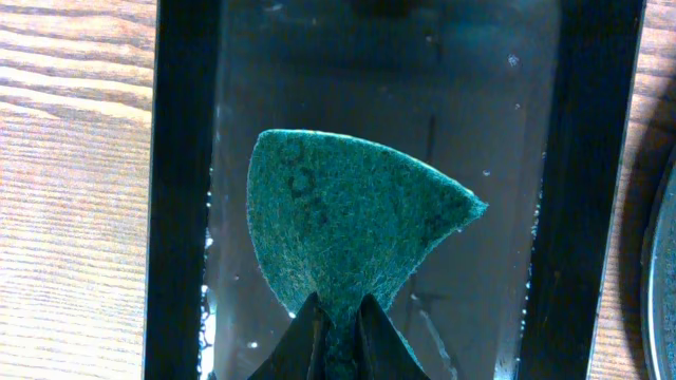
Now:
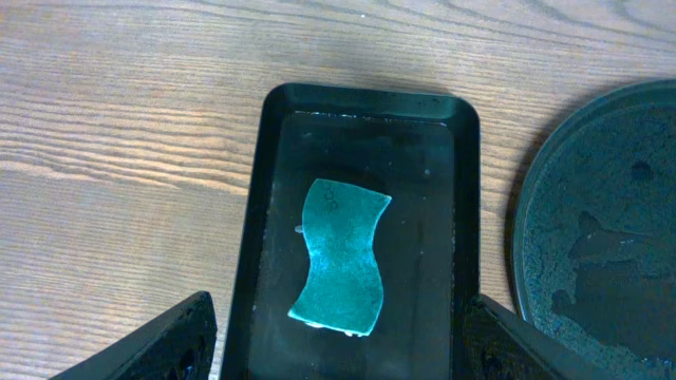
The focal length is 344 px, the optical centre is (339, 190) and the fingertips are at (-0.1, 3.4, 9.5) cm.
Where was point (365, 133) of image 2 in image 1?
[390, 1]
